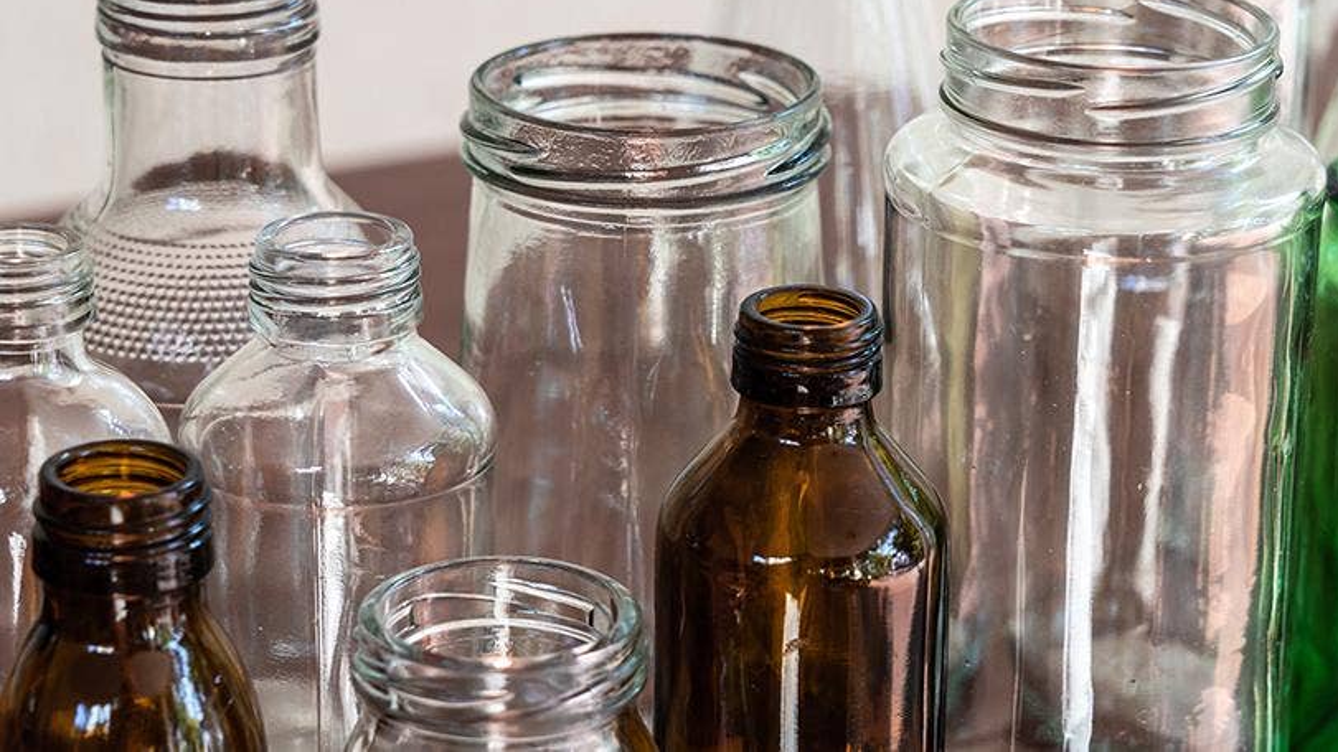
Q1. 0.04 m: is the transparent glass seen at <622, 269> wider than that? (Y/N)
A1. Y

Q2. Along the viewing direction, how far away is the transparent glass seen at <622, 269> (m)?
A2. about 0.700 m

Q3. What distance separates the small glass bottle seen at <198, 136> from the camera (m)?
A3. about 0.729 m

